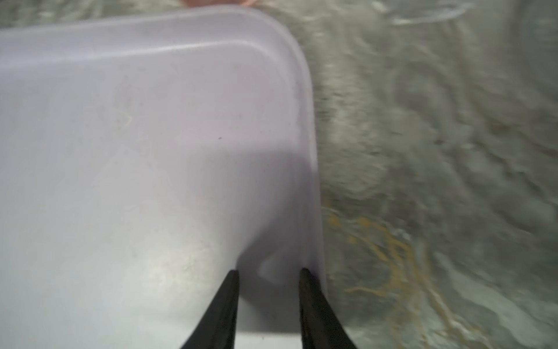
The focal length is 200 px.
1. The tray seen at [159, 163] within 100 mm of the fingers' ends?
yes
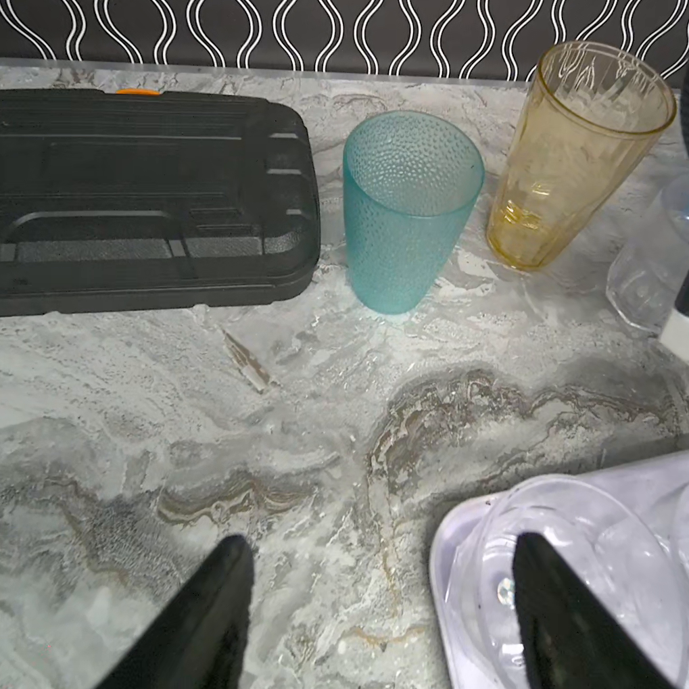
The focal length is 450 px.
2. The teal tumbler within 350 mm of the fingers' ends?
yes
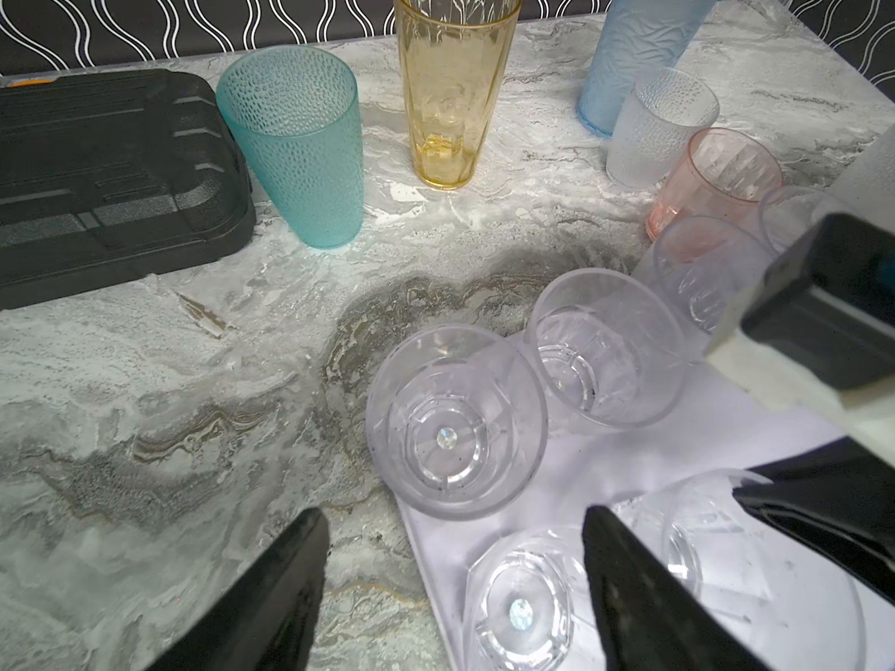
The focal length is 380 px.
3. The black case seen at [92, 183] within 590 mm of the fingers' ends?
yes
